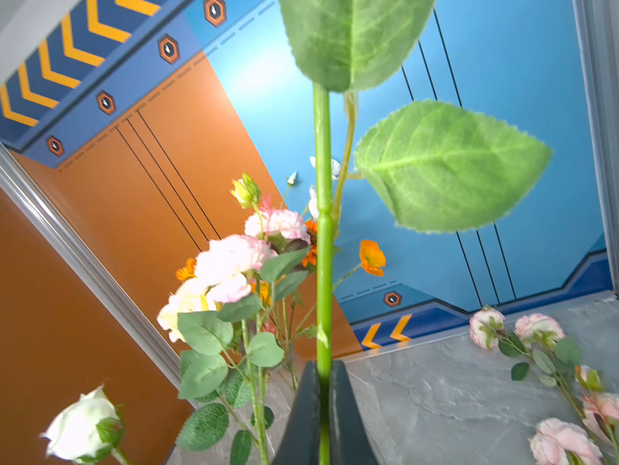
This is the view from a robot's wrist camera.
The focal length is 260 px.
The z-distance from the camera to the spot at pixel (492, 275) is 56.8 centimetres.
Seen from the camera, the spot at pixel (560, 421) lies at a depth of 38.9 centimetres.
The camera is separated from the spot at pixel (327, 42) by 6.3 centimetres.
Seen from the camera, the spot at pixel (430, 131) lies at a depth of 6.5 centimetres.
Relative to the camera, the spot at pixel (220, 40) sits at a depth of 49.5 centimetres.
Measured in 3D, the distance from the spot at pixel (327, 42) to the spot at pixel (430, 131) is 3.4 centimetres.
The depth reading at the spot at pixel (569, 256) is 51.7 centimetres.
